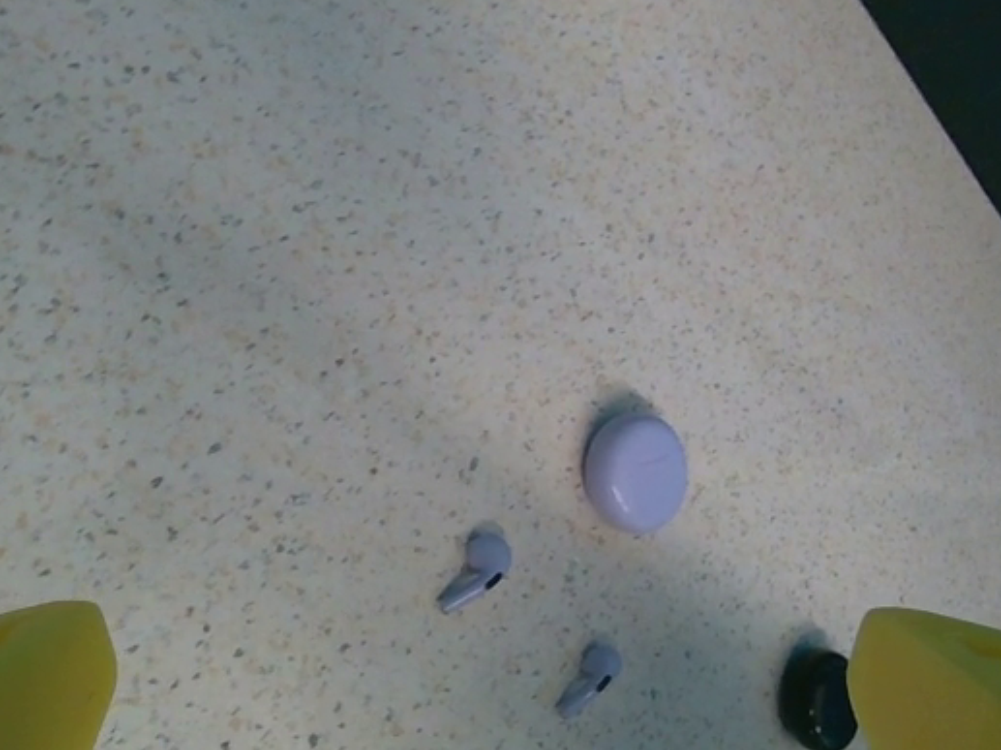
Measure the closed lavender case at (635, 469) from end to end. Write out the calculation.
Actual size ≈ 5.0 cm
Endpoints: (635, 409), (635, 533)
Size in pixels = 533 − 409 = 124 px
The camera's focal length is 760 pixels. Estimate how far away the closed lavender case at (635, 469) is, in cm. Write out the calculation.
Depth = focal length × actual size / size in pixels = 760 × 5.0 / 124 = 30.6 cm
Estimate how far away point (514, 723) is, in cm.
27.9
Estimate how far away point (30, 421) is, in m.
0.199
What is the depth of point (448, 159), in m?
0.285
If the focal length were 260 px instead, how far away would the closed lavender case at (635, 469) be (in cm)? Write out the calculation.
Depth = focal length × actual size / size in pixels = 260 × 5.0 / 124 = 10.5 cm
